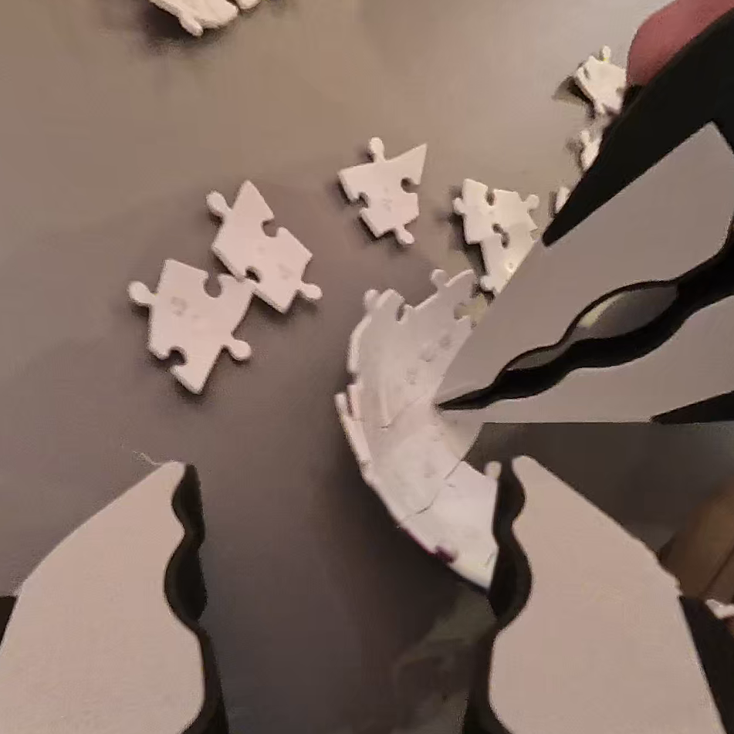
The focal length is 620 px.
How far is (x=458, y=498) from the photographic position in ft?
0.66

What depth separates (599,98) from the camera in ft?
1.06

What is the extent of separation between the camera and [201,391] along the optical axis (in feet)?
0.56

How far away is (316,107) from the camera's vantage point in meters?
0.23

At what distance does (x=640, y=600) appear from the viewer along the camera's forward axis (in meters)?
0.08

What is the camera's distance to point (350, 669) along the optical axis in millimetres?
167

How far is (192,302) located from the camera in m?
0.18

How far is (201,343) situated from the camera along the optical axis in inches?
6.82

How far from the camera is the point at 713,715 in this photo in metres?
0.07
